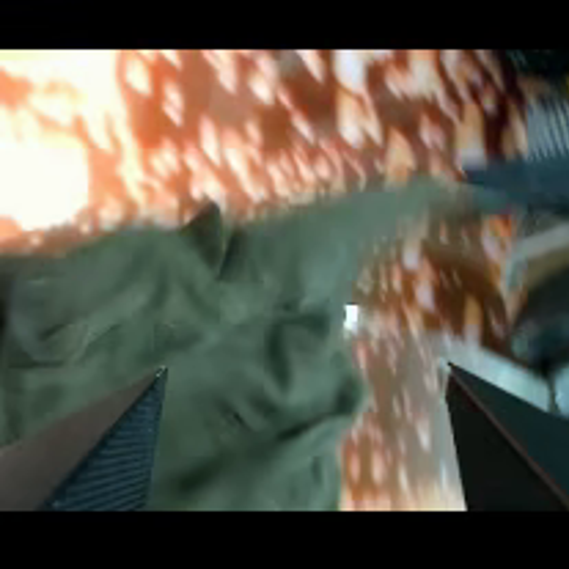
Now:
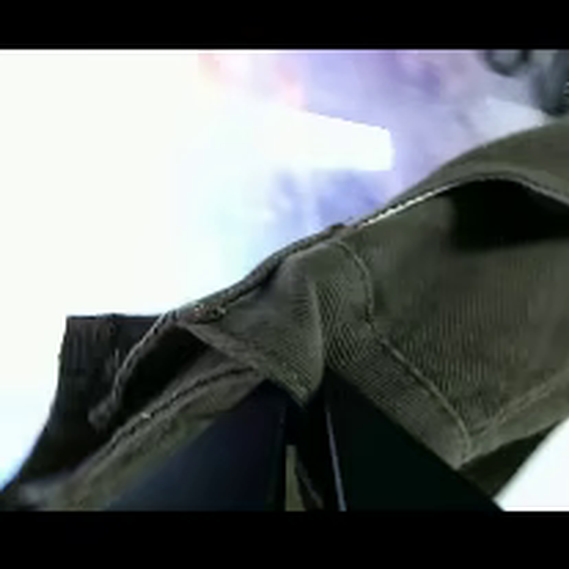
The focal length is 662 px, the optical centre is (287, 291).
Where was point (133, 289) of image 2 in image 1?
out of view
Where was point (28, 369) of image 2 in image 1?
out of view
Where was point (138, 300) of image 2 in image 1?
out of view
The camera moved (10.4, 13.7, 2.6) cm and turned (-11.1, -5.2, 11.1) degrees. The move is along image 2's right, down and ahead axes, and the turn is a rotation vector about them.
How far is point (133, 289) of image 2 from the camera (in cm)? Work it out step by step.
Match in image 1: out of view, so can't triangulate
Depth ≈ 44.6 cm
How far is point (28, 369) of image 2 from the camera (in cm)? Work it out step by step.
Match in image 1: out of view, so can't triangulate
Depth ≈ 39.1 cm
